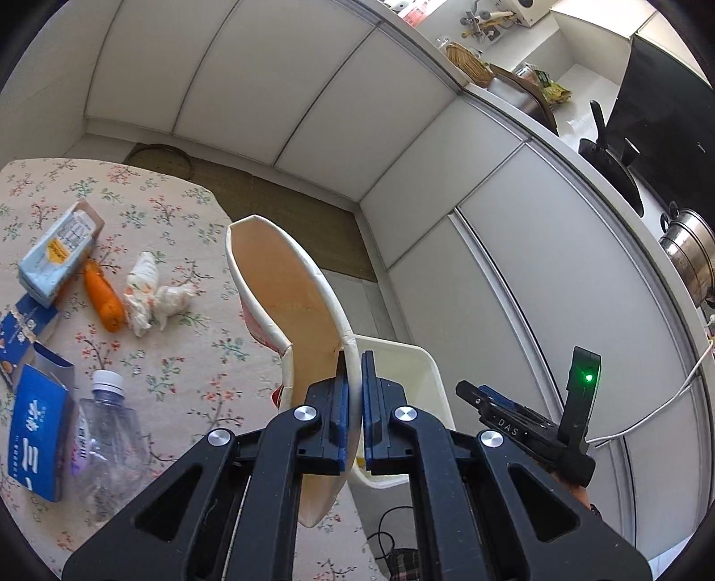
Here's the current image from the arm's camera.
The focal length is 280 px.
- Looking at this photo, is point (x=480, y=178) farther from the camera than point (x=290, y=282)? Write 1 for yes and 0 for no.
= 1
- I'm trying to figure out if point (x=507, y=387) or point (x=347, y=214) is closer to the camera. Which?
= point (x=507, y=387)
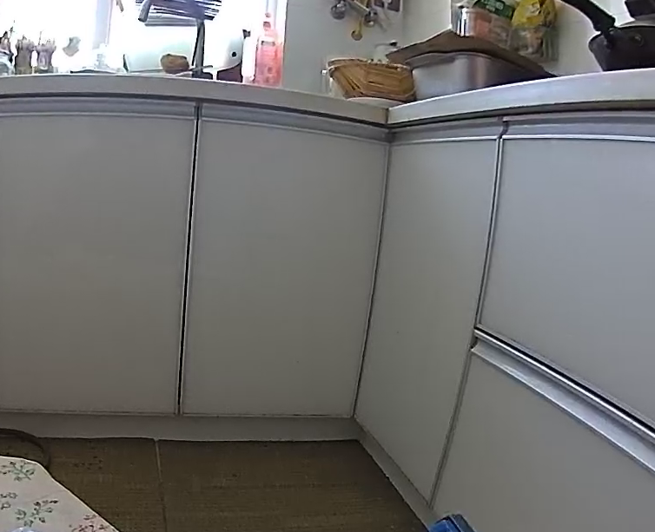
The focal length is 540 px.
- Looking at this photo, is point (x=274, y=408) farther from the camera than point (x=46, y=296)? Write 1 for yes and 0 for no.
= 1
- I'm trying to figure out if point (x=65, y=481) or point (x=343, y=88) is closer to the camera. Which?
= point (x=65, y=481)
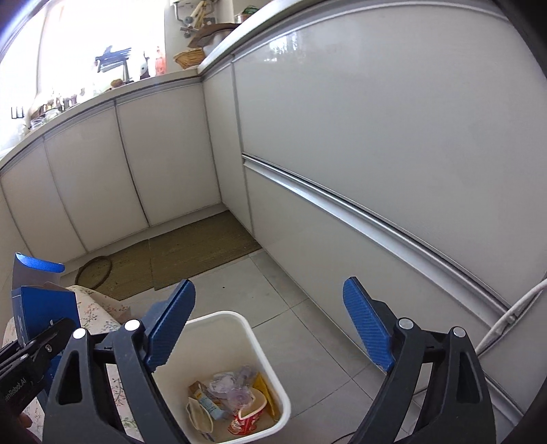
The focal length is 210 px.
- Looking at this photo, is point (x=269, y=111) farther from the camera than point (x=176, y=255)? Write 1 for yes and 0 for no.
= 0
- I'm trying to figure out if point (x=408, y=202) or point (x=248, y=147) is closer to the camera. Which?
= point (x=408, y=202)
